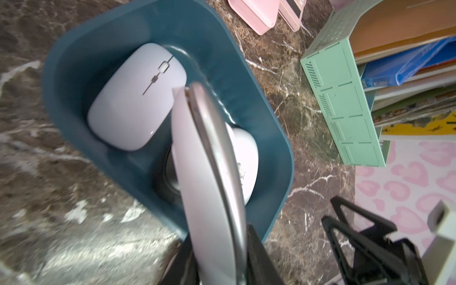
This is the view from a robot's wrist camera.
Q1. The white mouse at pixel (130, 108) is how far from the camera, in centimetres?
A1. 14.9 centimetres

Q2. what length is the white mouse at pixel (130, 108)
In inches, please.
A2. 4.3 inches

